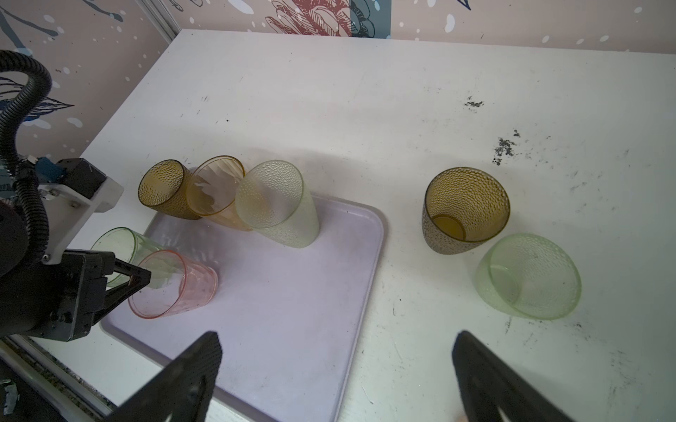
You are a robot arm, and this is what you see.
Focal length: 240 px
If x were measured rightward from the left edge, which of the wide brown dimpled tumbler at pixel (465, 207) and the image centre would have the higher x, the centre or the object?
The object

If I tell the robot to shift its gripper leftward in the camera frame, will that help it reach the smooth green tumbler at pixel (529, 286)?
No

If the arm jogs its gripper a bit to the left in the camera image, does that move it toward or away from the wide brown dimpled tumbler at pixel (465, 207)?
Away from

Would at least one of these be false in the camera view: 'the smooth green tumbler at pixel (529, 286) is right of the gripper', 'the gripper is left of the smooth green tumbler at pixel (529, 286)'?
No

